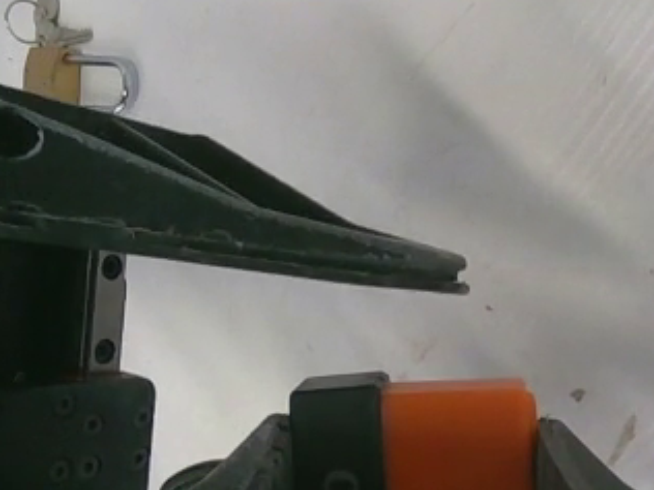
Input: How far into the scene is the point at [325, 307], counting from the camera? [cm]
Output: About 26.6 cm
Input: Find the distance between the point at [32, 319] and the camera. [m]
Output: About 0.179 m
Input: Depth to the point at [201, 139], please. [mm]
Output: About 193 mm
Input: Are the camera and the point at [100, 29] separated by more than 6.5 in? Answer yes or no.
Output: Yes
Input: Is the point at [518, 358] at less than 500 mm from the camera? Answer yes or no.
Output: Yes
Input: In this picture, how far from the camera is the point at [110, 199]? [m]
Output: About 0.138 m
